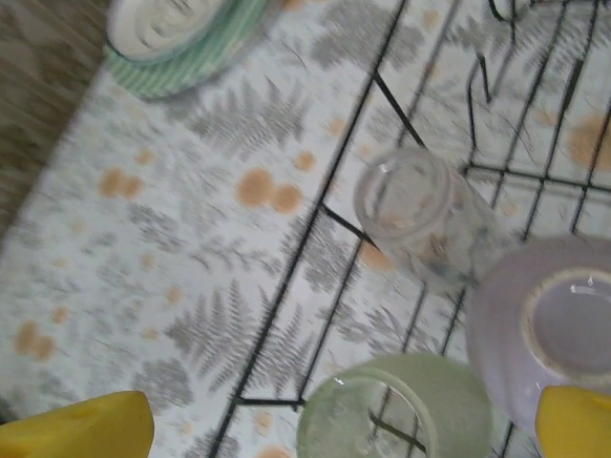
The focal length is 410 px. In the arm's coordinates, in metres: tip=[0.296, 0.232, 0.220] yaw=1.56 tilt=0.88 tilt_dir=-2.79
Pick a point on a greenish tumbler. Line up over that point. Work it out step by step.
Greenish tumbler: pixel (394, 435)
Where the gripper would land: (415, 408)
Offset right in the image ≈ -0.049 m
Offset up in the image ≈ -0.017 m
Image right, in the arm's axes = (cos(yaw), sin(yaw)) = (cos(1.56), sin(1.56)) = (0.011, 1.000)
Image up, in the arm's axes = (-sin(yaw), cos(yaw)) = (-1.000, 0.011)
Move = offset right × image right + offset up × image up = -0.049 × (0.011, 1.000) + (-0.017) × (-1.000, 0.011) = (0.016, -0.049) m
Goal = tip + move = (0.296, 0.232) + (0.016, -0.049) = (0.312, 0.183) m
Distance to move = √(0.016² + (-0.049)²) = 0.052 m
Already lined up (within 0.02 m)? 0.052 ≥ 0.02, so no
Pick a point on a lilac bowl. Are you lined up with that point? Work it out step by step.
Lilac bowl: pixel (583, 327)
Where the gripper would land: (415, 408)
Offset right in the image ≈ 0.067 m
Offset up in the image ≈ 0.032 m
Image right, in the arm's axes = (cos(yaw), sin(yaw)) = (cos(1.56), sin(1.56)) = (0.011, 1.000)
Image up, in the arm's axes = (-sin(yaw), cos(yaw)) = (-1.000, 0.011)
Move = offset right × image right + offset up × image up = 0.067 × (0.011, 1.000) + 0.032 × (-1.000, 0.011) = (-0.031, 0.067) m
Goal = tip + move = (0.296, 0.232) + (-0.031, 0.067) = (0.265, 0.299) m
Distance to move = √((-0.031)² + 0.067²) = 0.074 m
Lined up (within 0.02 m)? 0.074 ≥ 0.02, so no
